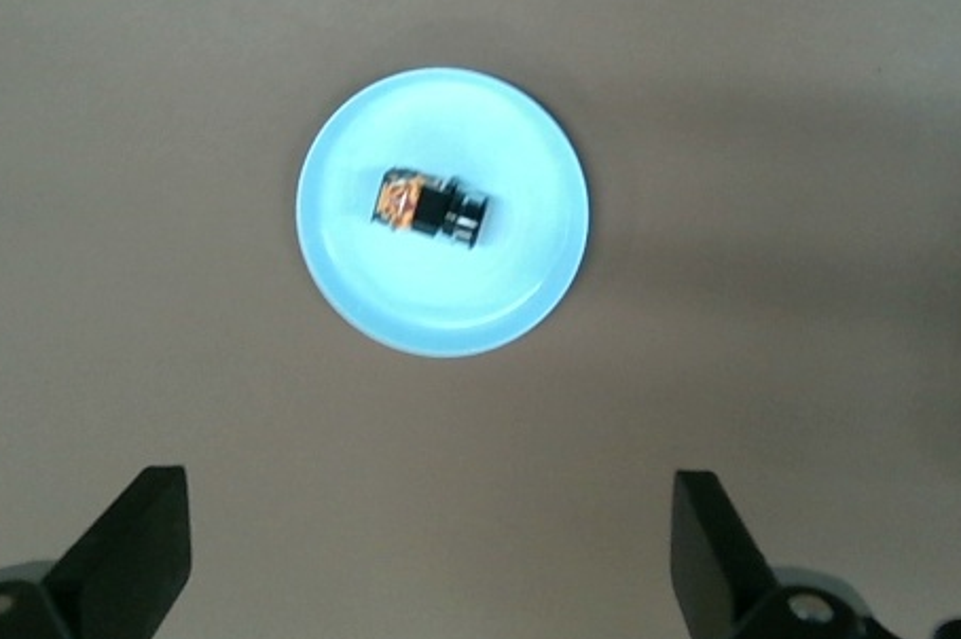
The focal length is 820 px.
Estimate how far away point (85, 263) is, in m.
0.563
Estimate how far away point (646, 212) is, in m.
0.527
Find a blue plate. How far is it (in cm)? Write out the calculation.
Pixel: (422, 293)
Opposite edges: (297, 212), (587, 212)
Size in pixels = 587 - 297 = 290 px
Real size ≈ 18.5 cm
Depth = focal length * real size / size in pixels = 820 * 18.5 / 290 = 52.3 cm
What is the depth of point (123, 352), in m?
0.574
